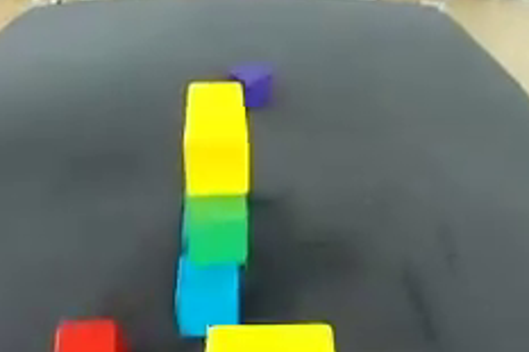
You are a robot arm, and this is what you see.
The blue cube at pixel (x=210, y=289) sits 23 cm from the camera.
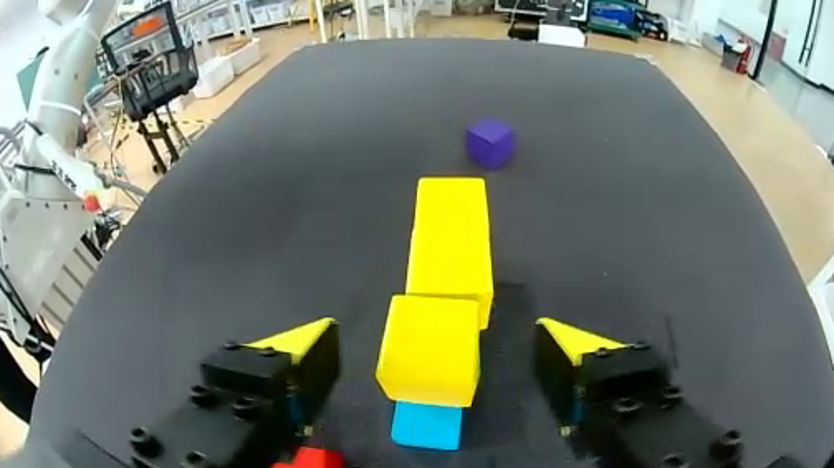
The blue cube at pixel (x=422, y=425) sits 13 cm from the camera.
